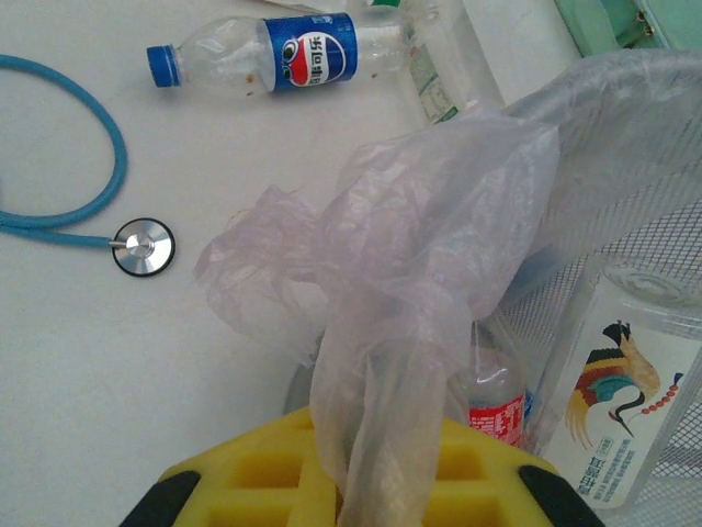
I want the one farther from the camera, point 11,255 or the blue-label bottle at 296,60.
The blue-label bottle at 296,60

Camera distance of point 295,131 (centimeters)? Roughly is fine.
40 cm

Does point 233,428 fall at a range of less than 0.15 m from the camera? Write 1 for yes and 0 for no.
0

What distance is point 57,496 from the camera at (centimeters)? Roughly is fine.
28 cm

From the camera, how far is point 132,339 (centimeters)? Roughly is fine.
31 cm

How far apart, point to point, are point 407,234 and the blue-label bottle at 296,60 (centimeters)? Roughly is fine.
32 cm

